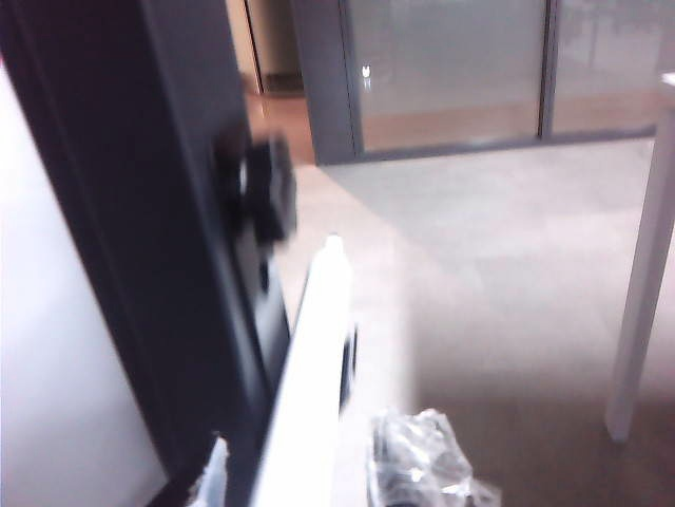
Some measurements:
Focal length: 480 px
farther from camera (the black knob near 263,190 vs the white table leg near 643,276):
the white table leg
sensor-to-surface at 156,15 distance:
69 mm
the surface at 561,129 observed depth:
2728 mm
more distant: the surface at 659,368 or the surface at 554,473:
the surface at 659,368
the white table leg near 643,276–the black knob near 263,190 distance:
1015 mm
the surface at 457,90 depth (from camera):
2648 mm
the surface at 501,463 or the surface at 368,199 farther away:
the surface at 368,199
